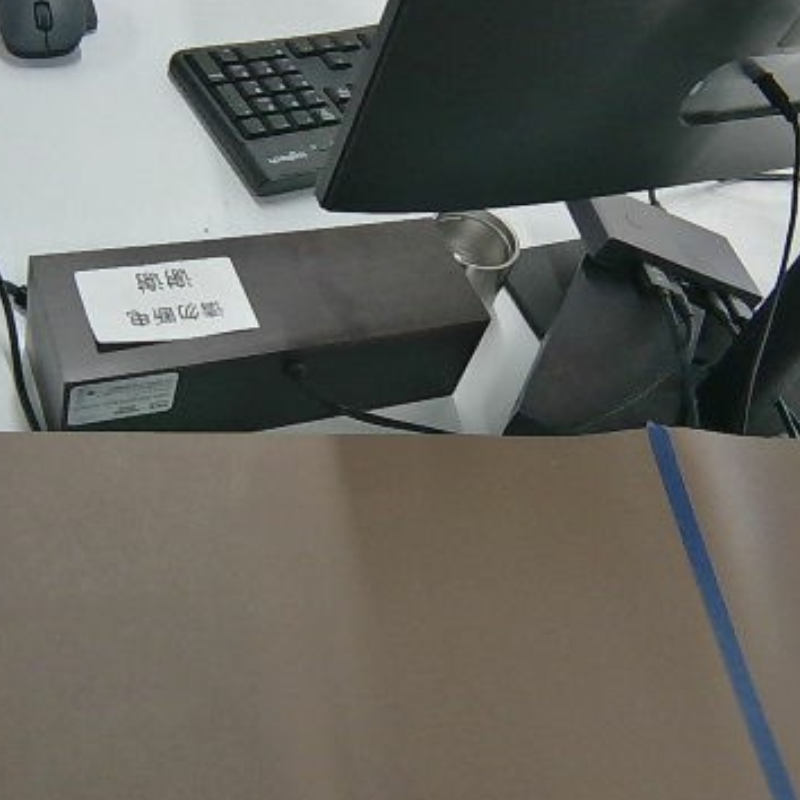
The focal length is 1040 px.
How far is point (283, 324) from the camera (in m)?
0.521
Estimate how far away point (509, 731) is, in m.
0.376
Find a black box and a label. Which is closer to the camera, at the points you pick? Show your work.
Black box: at (374, 310), depth ≈ 54.4 cm
Label: at (136, 396), depth ≈ 49.1 cm
Comparison: 49.1 < 54.4
Closer to the camera: label
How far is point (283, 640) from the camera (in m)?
0.375
